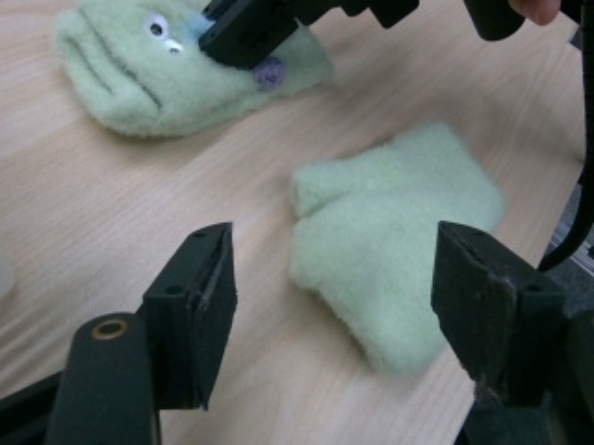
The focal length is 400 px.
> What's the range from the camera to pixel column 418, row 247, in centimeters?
15.3
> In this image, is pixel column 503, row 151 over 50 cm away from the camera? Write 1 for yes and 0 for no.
0
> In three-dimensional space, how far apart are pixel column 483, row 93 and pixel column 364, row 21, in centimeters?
8.8
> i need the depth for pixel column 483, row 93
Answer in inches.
9.9
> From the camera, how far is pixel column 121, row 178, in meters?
0.157
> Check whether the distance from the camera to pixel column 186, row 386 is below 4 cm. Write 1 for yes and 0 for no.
0
